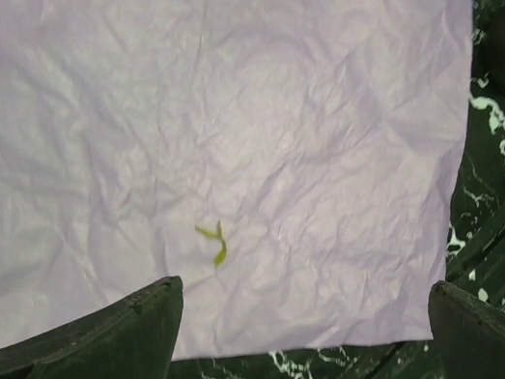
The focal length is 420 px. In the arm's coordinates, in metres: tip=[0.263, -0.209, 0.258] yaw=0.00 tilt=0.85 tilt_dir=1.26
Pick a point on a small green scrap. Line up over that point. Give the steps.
Small green scrap: pixel (213, 234)
Where the gripper would land: (219, 236)
Offset right in the image ≈ -0.005 m
Offset up in the image ≈ 0.002 m
Image right, in the arm's axes = (cos(yaw), sin(yaw)) = (cos(0.00), sin(0.00)) = (1.000, 0.000)
Image up, in the arm's axes = (-sin(yaw), cos(yaw)) = (0.000, 1.000)
Move = offset right × image right + offset up × image up = -0.005 × (1.000, 0.000) + 0.002 × (0.000, 1.000) = (-0.005, 0.002) m
Target = tip + move = (0.263, -0.209) + (-0.005, 0.002) = (0.258, -0.207) m
Distance to move = √((-0.005)² + 0.002²) = 0.005 m
Lined up already (within 0.02 m)? 0.005 < 0.02, so yes
